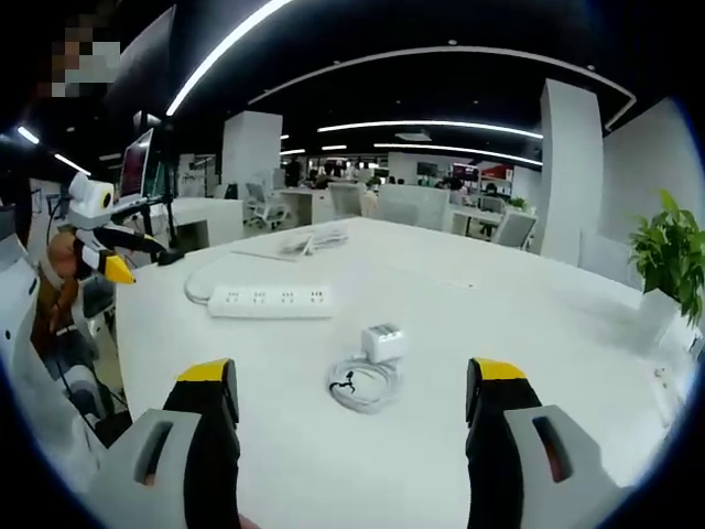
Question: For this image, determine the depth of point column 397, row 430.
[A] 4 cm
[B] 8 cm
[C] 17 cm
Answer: C

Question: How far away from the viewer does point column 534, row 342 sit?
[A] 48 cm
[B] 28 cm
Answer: B

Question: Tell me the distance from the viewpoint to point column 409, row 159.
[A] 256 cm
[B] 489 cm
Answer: B

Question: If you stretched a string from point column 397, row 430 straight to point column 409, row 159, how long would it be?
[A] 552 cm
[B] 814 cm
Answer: A

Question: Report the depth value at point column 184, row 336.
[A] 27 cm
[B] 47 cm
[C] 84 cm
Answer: A

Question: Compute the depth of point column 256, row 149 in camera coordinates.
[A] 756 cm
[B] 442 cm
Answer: B

